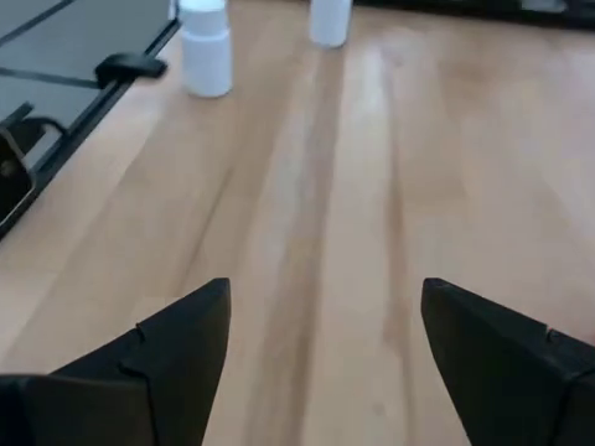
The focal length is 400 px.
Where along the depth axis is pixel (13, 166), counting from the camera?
Around 0.224 m.
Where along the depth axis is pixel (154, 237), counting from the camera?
Around 0.235 m.
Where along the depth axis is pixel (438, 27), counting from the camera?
Around 0.493 m.
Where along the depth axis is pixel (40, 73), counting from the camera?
Around 1.906 m.
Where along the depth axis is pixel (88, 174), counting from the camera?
Around 0.268 m.
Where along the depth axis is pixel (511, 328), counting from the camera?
Around 0.074 m.
